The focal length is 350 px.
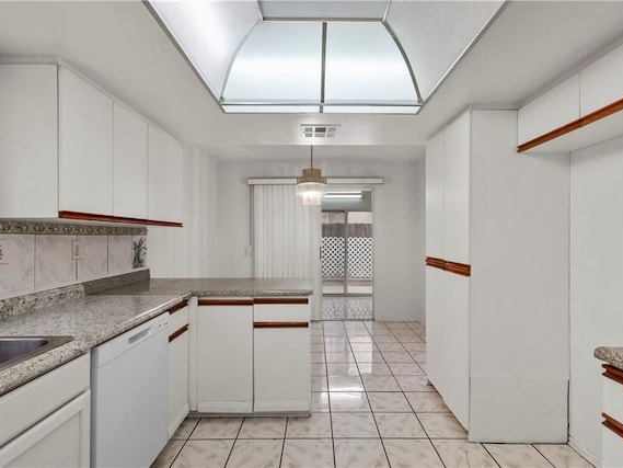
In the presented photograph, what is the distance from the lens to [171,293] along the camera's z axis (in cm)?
241

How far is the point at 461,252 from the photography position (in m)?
2.42

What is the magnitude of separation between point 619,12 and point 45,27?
2.32 metres

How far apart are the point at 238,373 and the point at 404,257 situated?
3.54m

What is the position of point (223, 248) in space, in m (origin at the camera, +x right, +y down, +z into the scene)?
(-1.36, 0.22, 5.46)

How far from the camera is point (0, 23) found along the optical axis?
56.8 inches

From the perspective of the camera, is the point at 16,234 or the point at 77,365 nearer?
the point at 77,365

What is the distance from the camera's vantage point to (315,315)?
546 centimetres

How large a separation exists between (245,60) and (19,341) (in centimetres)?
179

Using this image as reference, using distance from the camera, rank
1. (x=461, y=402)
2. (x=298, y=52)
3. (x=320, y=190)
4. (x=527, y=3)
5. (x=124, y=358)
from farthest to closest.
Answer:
1. (x=320, y=190)
2. (x=461, y=402)
3. (x=298, y=52)
4. (x=124, y=358)
5. (x=527, y=3)

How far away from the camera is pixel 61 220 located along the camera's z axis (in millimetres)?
1932

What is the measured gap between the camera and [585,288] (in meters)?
2.12

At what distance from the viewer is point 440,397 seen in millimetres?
2894

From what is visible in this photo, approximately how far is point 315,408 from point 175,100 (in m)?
2.46

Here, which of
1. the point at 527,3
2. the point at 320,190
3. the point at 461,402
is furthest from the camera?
the point at 320,190

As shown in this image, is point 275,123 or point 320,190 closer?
point 275,123

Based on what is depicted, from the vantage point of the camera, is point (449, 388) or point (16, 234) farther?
point (449, 388)

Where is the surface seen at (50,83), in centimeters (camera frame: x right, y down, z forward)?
(-124, -71, 167)

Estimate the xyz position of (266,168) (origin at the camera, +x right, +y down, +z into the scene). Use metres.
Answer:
(-0.69, -1.01, 5.39)

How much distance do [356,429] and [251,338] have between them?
0.98 metres

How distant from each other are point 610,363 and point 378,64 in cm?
187

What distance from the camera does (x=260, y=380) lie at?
2573 mm

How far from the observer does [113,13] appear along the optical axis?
1386mm
